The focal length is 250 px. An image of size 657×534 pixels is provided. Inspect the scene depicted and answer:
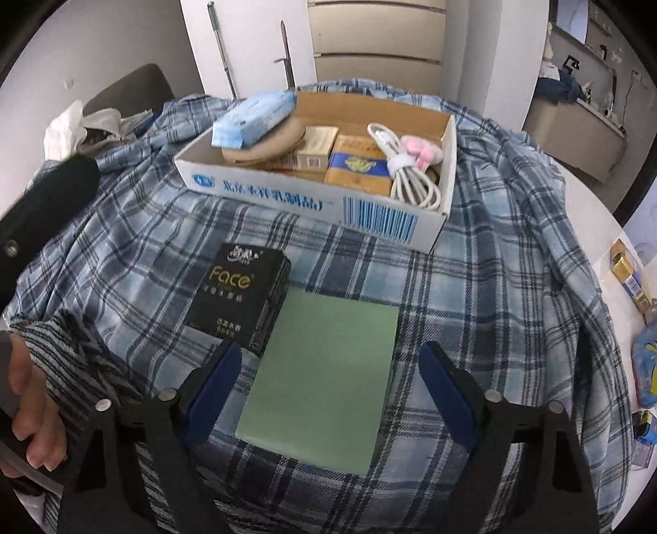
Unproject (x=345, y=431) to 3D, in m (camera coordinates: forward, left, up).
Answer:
(0.105, -0.009, -0.076)

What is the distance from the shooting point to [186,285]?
0.168 m

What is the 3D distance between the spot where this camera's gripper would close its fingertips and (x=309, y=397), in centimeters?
3.0

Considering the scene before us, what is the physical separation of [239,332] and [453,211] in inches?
7.36

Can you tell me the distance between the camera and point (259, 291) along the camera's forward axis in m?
0.138

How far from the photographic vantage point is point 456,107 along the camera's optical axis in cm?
24.6

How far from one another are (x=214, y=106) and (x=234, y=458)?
20.40 inches

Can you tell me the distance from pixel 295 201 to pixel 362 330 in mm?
103

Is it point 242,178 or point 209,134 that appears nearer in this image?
point 242,178

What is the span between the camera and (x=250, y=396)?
118mm

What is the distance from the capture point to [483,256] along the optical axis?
0.159m

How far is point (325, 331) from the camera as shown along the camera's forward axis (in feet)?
0.454

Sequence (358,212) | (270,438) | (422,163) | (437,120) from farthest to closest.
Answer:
1. (437,120)
2. (422,163)
3. (358,212)
4. (270,438)

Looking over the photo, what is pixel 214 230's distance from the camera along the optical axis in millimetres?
192

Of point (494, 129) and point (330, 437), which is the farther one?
point (494, 129)

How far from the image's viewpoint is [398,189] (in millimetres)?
171

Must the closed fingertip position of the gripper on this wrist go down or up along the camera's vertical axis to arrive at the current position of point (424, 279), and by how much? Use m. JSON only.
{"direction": "up", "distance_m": 0.033}

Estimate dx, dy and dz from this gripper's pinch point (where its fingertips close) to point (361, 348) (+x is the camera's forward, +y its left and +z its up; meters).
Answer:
(0.001, -0.017, -0.003)

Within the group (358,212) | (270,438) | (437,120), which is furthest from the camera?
(437,120)

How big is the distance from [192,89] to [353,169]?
11.197ft

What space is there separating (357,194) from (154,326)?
0.168 metres

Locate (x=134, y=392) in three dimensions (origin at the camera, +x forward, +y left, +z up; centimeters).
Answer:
(11.6, 12.8, -7.8)

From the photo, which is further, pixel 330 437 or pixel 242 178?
pixel 242 178

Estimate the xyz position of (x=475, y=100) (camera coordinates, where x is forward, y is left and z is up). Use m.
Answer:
(0.896, -0.759, 0.891)

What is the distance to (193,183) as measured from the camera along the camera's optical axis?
8.21 inches

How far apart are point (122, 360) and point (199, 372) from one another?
0.384 ft

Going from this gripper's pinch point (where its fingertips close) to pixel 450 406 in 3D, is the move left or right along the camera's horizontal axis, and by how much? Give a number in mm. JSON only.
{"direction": "right", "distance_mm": 42}
